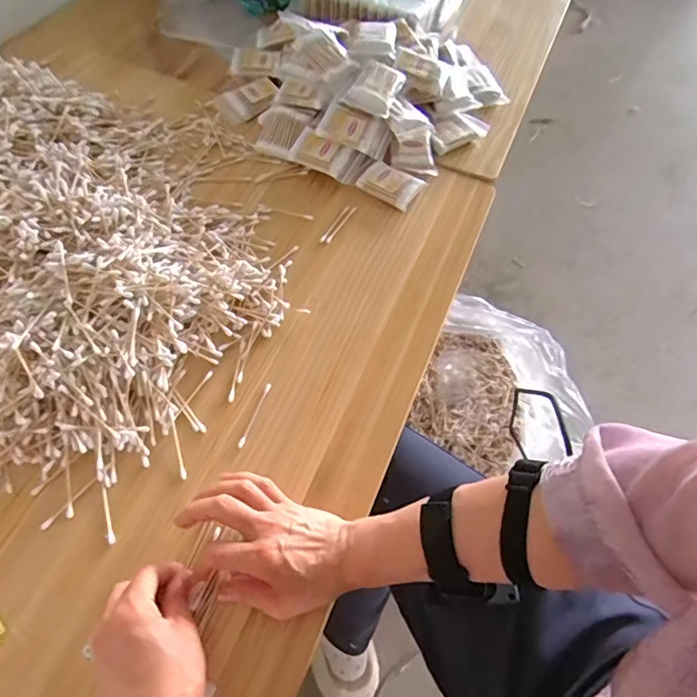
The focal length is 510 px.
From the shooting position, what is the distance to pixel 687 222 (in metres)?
1.462

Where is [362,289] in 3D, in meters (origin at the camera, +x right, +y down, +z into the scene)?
(0.018, -0.073, 0.627)

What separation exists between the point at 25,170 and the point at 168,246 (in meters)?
0.184

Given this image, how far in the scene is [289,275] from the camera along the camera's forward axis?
2.062ft

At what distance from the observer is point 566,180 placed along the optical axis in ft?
5.041

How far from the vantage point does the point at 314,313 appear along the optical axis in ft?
1.971

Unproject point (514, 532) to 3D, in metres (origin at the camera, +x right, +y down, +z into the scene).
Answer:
(0.116, 0.128, 0.358)

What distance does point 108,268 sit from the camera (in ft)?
1.735

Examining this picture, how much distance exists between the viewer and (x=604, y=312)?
133.6 cm

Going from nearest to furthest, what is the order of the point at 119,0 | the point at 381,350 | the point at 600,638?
the point at 600,638
the point at 381,350
the point at 119,0

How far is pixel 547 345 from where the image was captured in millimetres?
990

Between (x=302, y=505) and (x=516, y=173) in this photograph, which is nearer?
(x=302, y=505)

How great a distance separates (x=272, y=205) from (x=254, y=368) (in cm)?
25.3

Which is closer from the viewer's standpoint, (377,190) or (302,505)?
(302,505)

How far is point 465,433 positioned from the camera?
100.1 centimetres

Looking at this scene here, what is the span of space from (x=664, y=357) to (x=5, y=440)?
136.4 centimetres

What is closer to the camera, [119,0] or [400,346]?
[400,346]

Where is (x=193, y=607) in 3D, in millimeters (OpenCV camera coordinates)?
(-130, 218, 431)

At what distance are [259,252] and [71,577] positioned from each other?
39.8 centimetres

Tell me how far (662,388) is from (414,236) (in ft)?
2.874

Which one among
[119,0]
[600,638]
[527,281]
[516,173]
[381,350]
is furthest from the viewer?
[516,173]

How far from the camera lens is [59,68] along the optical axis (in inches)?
32.93

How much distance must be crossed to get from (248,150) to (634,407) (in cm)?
100.7
